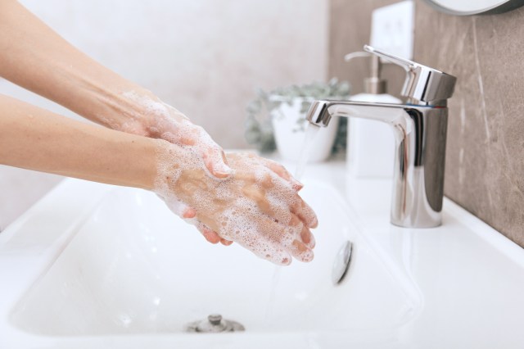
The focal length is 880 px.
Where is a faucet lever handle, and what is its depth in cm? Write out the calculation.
Position in the image: (421, 80)
Edges: (364, 45), (449, 97)
Size in pixels = √((449 - 364)² + (97 - 45)²) = 100 px
Actual size ≈ 9.8 cm
Distance from the camera = focal length · actual size / size in pixels = 880 · 9.8 / 100 = 86.2 cm
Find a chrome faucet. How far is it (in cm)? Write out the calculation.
Position in the image: (408, 138)
Edges: (387, 53), (430, 227)
Size in pixels = √((430 - 387)² + (227 - 53)²) = 179 px
Actual size ≈ 18.3 cm
Distance from the camera = focal length · actual size / size in pixels = 880 · 18.3 / 179 = 90.0 cm
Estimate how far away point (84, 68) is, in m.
0.950
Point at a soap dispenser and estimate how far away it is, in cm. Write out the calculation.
Position in the image: (370, 132)
Edges: (370, 176), (372, 55)
Size in pixels = √((372 - 370)² + (176 - 55)²) = 121 px
Actual size ≈ 15.4 cm
Distance from the camera = focal length · actual size / size in pixels = 880 · 15.4 / 121 = 112.0 cm
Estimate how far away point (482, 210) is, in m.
0.929
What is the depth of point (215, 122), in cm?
166.0
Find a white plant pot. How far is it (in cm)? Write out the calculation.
Position in the image: (296, 133)
Edges: (272, 111), (330, 154)
Size in pixels = √((330 - 272)² + (154 - 111)²) = 72 px
Actual size ≈ 10.2 cm
Distance from the camera = focal length · actual size / size in pixels = 880 · 10.2 / 72 = 124.7 cm
